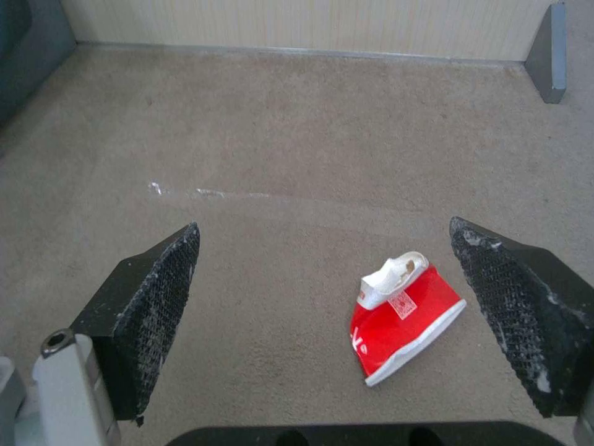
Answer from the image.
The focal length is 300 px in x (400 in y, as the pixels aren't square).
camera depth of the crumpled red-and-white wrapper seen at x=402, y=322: 389 millimeters
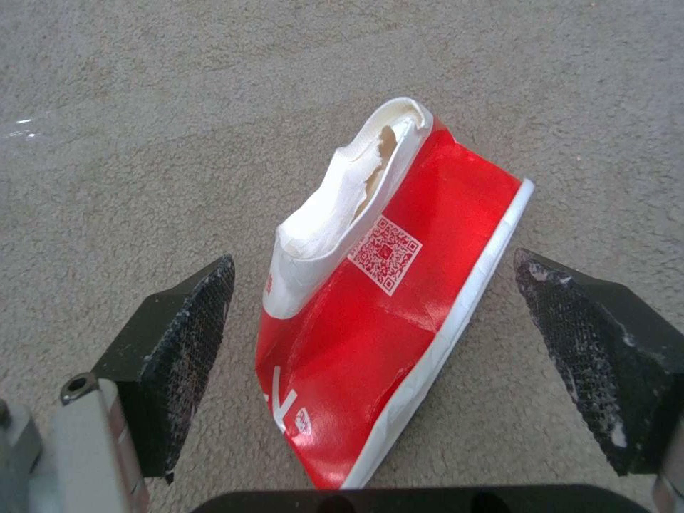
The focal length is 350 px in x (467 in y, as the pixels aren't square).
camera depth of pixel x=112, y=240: 220 millimeters
